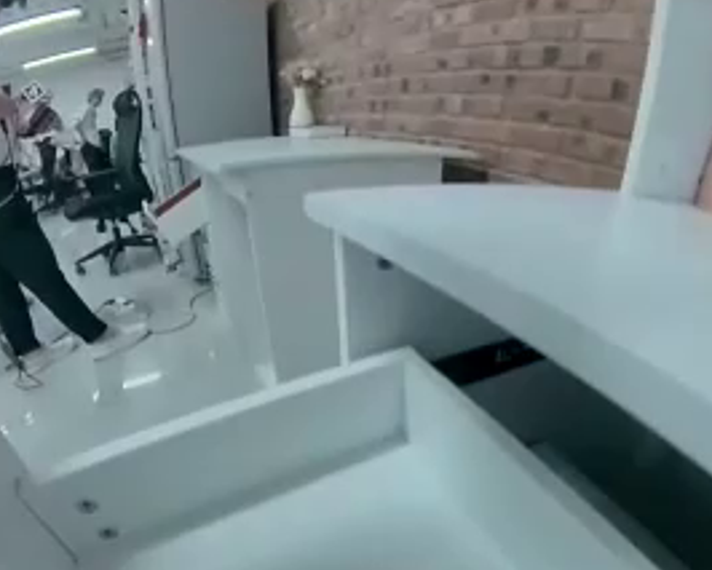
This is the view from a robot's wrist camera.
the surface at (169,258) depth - 96 in.
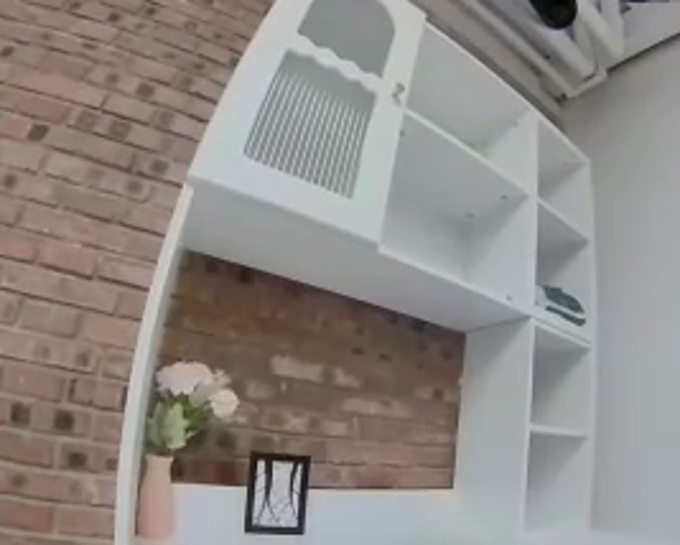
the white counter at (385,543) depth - 27 in.
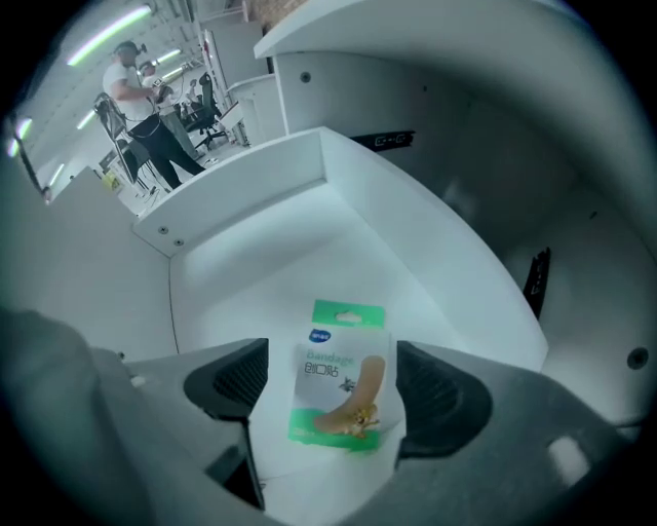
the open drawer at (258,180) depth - 7 in.
